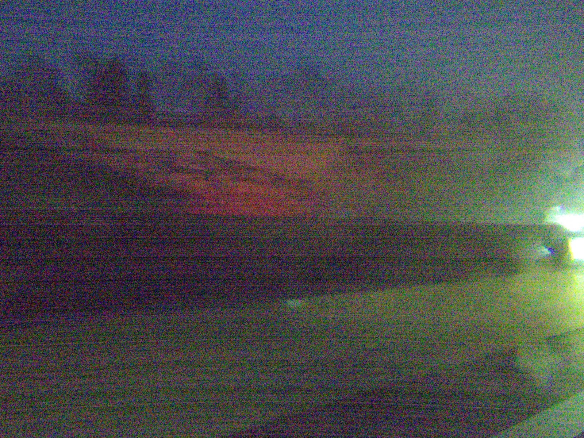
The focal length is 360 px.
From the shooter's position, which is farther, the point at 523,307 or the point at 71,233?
the point at 523,307

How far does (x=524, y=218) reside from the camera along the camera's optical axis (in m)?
8.71

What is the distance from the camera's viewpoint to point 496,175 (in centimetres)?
4701

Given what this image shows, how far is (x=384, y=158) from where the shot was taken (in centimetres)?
3202

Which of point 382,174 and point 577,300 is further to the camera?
point 382,174

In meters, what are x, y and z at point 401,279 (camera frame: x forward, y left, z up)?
(4.32, -1.29, -0.69)

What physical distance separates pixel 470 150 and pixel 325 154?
520 inches

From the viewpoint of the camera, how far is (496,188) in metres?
46.2

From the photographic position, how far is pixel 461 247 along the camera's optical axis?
5887mm

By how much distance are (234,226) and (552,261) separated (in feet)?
18.4

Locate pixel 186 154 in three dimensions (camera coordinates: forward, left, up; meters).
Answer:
(28.28, 8.43, 4.89)

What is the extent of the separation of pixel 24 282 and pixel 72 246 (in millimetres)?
629

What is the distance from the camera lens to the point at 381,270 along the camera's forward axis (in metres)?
4.60

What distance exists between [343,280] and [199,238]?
1922 mm

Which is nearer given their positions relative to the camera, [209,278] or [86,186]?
[209,278]

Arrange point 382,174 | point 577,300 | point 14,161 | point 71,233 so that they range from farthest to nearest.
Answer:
1. point 382,174
2. point 14,161
3. point 577,300
4. point 71,233

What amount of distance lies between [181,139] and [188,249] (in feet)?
85.4

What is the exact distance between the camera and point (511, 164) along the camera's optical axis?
1323 inches

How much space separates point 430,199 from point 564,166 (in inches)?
457

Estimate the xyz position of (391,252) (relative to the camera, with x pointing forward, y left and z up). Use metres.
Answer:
(5.16, -1.41, -0.45)

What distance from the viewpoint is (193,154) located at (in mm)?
28405

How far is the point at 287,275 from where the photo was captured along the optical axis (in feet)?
15.6

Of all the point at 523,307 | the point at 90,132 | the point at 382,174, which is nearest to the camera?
the point at 523,307
